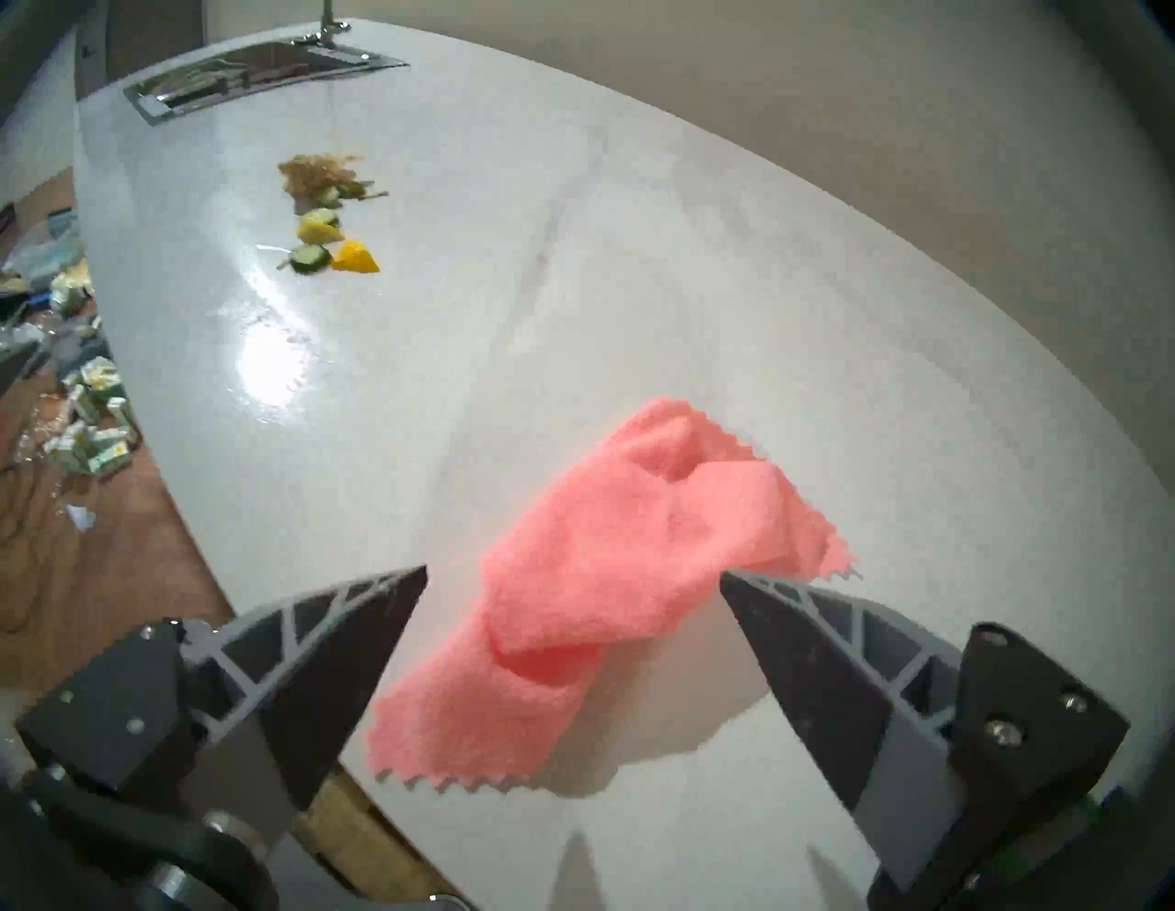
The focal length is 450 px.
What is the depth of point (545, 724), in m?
0.151
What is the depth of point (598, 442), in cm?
25.3
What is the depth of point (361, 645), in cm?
8.1
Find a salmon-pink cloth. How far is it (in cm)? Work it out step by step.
Position in the image: (626, 542)
Edges: (369, 733), (777, 467)
Apparent size = sqrt((777 - 369)^2 + (733 - 467)^2) = 487 px
Actual size ≈ 21.2 cm
Distance from the camera = focal length * actual size / apparent size = 450 * 21.2 / 487 = 19.6 cm
